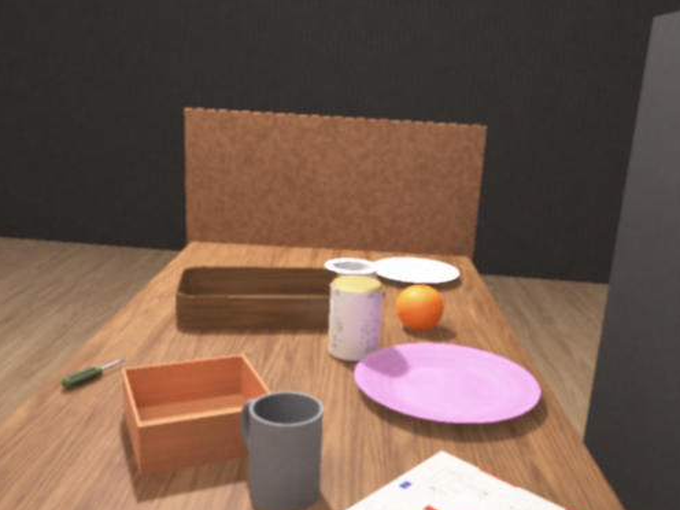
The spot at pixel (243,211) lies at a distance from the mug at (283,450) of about 103.9 centimeters.
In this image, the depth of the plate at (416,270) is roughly 143.7 centimeters.
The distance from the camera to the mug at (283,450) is 59.6 centimeters.
